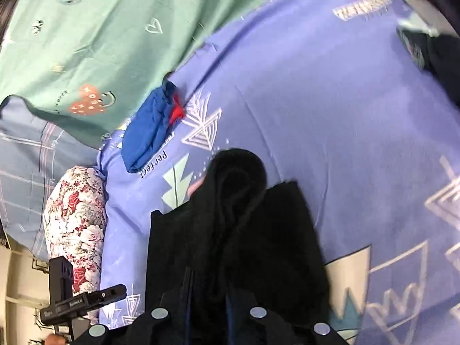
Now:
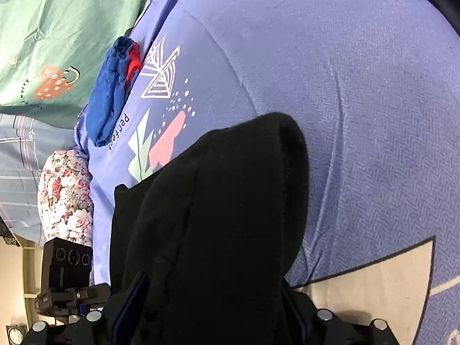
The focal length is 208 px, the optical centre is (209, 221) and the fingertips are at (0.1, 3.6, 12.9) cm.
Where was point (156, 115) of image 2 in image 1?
[197, 160]
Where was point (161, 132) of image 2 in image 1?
[201, 175]
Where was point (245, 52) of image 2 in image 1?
[275, 133]
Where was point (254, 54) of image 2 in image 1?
[281, 136]
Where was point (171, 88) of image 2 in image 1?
[212, 142]
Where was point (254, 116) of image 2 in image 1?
[278, 181]
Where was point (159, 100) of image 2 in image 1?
[199, 149]
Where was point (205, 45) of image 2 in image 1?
[243, 115]
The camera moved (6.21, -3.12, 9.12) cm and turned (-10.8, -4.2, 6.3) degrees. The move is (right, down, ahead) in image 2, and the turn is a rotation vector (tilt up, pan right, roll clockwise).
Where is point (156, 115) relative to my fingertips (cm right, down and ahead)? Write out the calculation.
Same point in image 1: (197, 160)
Lens distortion: too large to triangulate
Depth by eye ≈ 26.1 cm
Right of the camera ≈ -7.5 cm
Down from the camera ≈ -14.9 cm
From the fingertips = (right, down, depth) - fingertips = (-7.5, -14.9, 26.1) - (0.1, 3.6, 12.9) = (-7.6, -18.5, 13.2) cm
Between the fingers? no
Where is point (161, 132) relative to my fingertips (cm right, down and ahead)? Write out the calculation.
Same point in image 1: (201, 175)
Lens distortion: too large to triangulate
Depth by eye ≈ 24.7 cm
Right of the camera ≈ -6.2 cm
Down from the camera ≈ -11.5 cm
From the fingertips = (right, down, depth) - fingertips = (-6.2, -11.5, 24.7) - (0.1, 3.6, 12.9) = (-6.3, -15.1, 11.8) cm
Between the fingers? no
